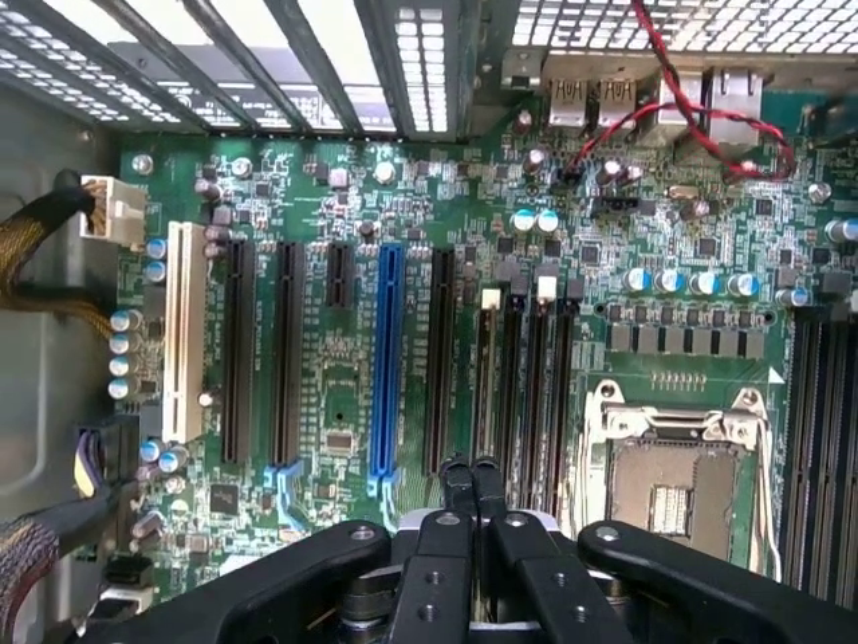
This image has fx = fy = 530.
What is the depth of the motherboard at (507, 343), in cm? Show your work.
Physical size ~ 27.2 cm
Endpoints: (114, 359), (793, 332)
Size in pixels = sqrt((793 - 114)**2 + (359 - 332)**2) = 680 px
Distance from the camera = focal length * physical size / size in pixels = 530 * 27.2 / 680 = 21.2 cm
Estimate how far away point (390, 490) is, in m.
0.20
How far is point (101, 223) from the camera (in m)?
0.19
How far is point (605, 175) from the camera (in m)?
0.20
